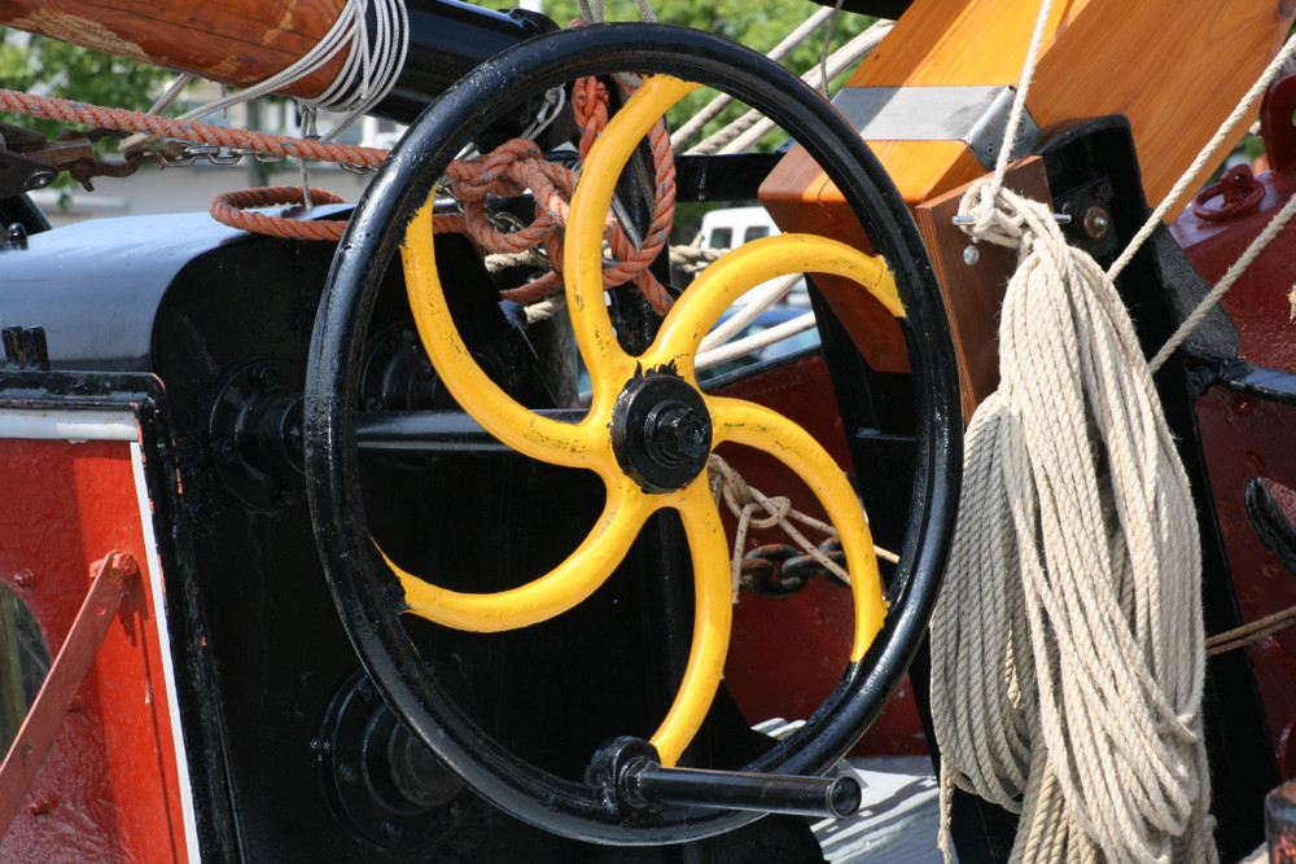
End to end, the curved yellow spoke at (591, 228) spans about 0.22 meters.
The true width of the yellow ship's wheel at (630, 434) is 0.56 meters.
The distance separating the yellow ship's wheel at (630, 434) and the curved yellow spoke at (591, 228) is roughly 0.14 meters.
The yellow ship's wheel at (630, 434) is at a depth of 1.40 meters.
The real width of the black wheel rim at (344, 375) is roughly 0.53 meters.
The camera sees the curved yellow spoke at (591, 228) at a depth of 1.40 meters.
